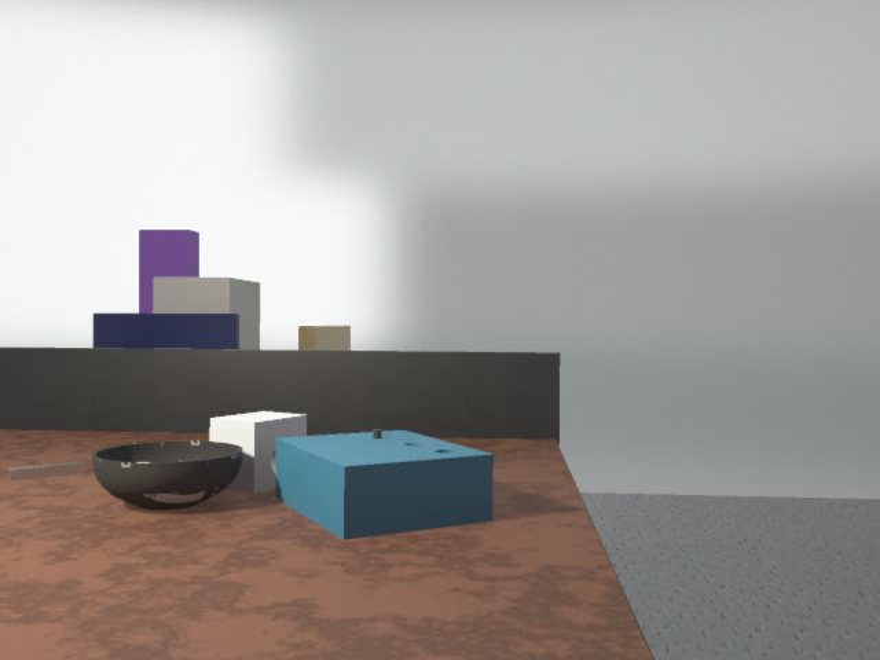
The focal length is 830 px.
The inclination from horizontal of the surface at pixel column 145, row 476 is 80 deg.
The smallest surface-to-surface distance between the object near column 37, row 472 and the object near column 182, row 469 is 16.7 centimeters.
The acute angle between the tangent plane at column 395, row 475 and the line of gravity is 0 deg.
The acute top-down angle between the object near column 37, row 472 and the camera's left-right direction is 40 deg.
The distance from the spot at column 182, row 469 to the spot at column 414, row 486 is 23.8 centimeters.
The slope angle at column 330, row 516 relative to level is 90 deg.
